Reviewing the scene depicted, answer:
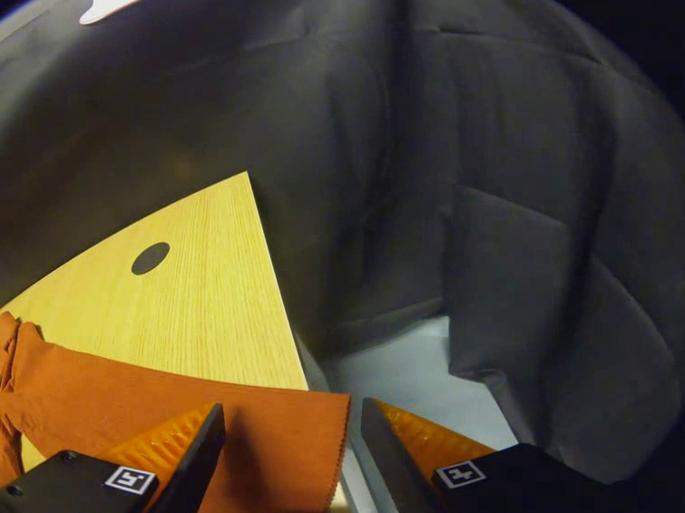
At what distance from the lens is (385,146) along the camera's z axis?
0.450 m

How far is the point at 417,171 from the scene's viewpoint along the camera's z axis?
0.498 m

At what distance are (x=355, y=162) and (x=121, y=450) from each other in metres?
0.480

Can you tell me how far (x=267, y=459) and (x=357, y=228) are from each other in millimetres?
460

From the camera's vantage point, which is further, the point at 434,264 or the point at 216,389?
the point at 434,264

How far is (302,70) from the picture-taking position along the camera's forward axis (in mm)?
333

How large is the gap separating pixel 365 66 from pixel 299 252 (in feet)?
1.252

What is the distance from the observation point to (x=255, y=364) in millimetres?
154

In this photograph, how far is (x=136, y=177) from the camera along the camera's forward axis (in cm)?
33.6

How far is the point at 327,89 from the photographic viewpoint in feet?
1.191

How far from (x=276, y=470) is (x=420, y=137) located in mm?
525

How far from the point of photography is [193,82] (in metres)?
0.286

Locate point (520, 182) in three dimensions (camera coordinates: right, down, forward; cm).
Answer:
(30.8, -14.6, 41.6)

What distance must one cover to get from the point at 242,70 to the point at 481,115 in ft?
1.233

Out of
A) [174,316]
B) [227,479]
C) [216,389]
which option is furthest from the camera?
[174,316]

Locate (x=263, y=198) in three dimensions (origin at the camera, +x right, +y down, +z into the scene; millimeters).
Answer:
(-122, -105, 443)

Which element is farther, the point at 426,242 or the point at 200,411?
the point at 426,242

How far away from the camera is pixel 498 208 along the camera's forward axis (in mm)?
478

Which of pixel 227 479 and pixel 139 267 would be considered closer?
pixel 227 479

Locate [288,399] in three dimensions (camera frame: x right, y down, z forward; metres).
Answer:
(-0.026, 0.086, 0.137)

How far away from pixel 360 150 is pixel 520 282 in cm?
40.2

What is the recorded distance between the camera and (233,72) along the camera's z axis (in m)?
0.301

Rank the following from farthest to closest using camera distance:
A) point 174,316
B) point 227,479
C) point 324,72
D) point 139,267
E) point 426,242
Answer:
point 426,242, point 324,72, point 139,267, point 174,316, point 227,479
